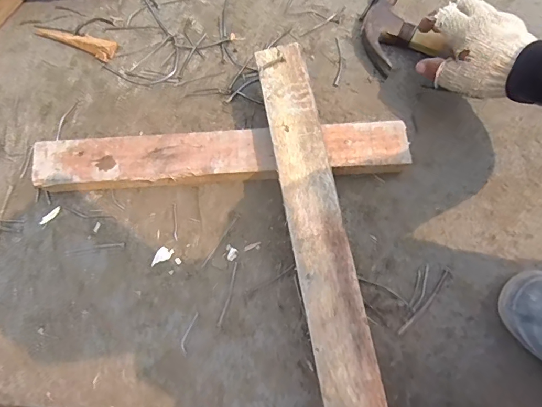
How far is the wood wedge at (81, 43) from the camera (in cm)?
59.0
